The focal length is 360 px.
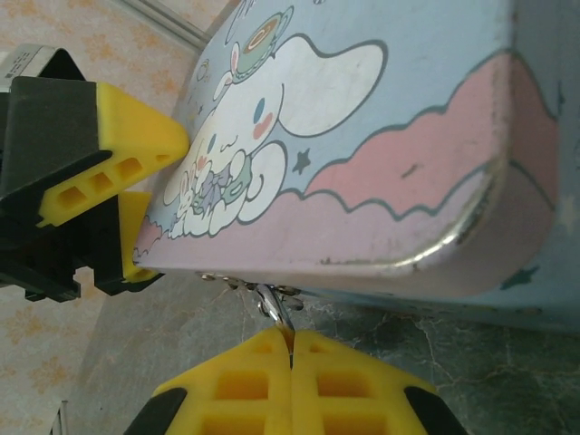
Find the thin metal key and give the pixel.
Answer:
(279,309)

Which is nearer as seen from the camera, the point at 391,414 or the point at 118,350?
the point at 391,414

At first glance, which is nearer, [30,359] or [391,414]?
[391,414]

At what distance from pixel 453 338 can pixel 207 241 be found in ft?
0.266

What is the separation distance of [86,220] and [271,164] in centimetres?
16.8

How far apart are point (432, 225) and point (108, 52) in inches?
31.00

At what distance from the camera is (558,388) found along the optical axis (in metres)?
0.086

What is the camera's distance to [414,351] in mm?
119

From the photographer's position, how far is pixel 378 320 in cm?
13.5

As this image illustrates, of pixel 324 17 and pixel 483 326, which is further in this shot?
pixel 483 326

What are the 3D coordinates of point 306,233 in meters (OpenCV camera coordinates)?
(0.002, 0.003, 0.062)

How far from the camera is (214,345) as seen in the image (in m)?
0.232

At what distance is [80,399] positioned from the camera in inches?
19.20

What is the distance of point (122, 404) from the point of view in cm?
33.9

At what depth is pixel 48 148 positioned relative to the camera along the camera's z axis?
0.122m

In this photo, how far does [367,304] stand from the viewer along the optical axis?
0.466 ft

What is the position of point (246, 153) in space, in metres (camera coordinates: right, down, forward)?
(-0.013, -0.017, 0.098)

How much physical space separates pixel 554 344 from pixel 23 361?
713 mm
